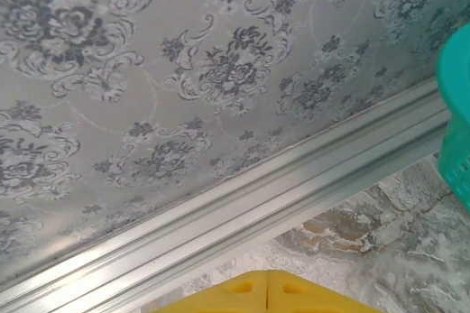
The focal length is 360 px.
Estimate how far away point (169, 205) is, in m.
0.259
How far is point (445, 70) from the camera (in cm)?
15.9
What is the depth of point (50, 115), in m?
0.143
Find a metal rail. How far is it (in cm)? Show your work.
Pixel: (240, 203)
Edge pixels: (194, 196), (225, 260)
Apparent size = √((225 - 194)² + (260 - 196)²) = 71 px
Real size ≈ 5.2 cm
Depth = focal length · real size / apparent size = 360 · 5.2 / 71 = 26.4 cm
